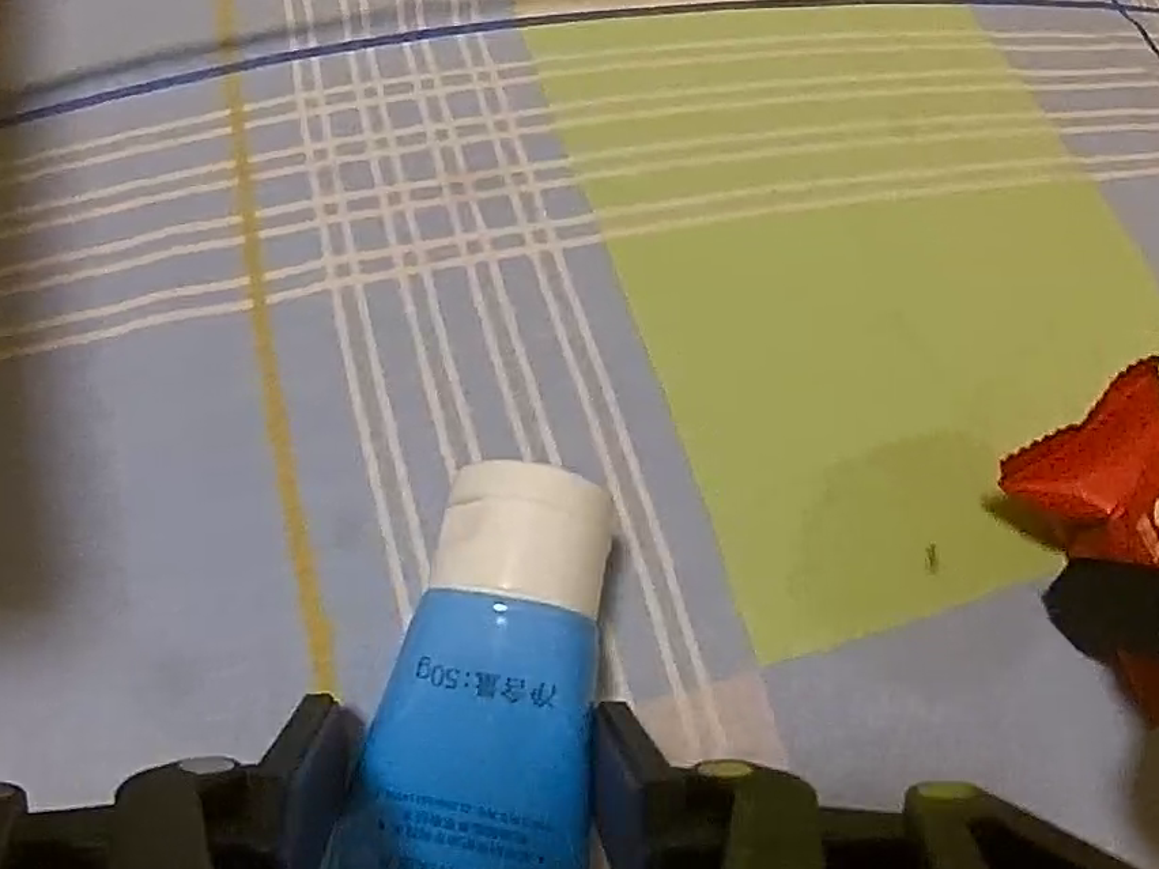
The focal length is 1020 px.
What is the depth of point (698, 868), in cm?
10.1
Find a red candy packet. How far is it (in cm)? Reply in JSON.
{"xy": [1125, 491], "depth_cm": 16.5}
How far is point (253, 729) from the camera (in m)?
0.17
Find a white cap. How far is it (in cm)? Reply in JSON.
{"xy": [521, 528], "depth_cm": 15.4}
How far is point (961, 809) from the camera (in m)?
0.09
